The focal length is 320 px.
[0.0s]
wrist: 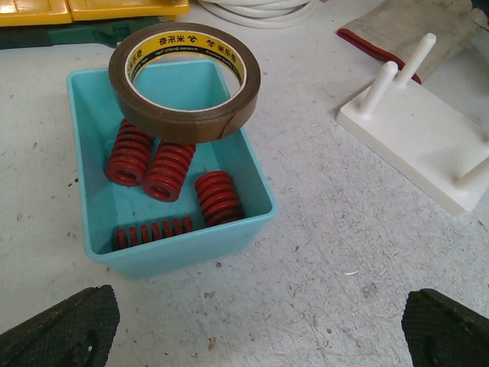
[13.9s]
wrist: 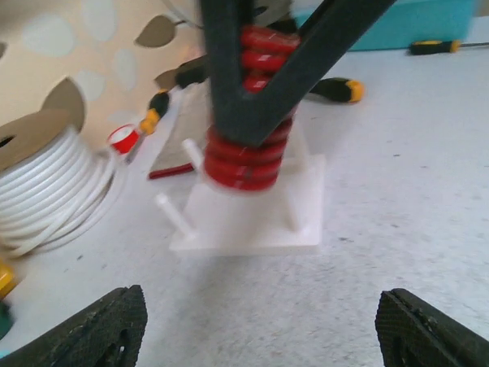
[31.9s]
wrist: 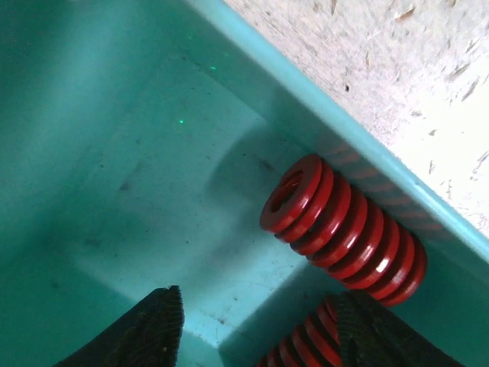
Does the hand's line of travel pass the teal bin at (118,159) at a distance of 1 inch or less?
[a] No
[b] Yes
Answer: [a]
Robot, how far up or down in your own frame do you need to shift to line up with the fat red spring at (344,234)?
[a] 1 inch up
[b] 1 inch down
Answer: [a]
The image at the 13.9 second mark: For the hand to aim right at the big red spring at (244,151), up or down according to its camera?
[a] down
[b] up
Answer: [b]
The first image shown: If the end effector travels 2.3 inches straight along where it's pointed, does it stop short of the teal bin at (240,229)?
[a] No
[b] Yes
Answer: [b]
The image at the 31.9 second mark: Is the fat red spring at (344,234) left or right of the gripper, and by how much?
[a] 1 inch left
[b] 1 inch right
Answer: [b]
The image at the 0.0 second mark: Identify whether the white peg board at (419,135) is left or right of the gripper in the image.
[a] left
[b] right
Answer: [b]
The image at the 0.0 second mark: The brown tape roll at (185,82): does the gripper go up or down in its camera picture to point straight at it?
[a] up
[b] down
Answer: [a]
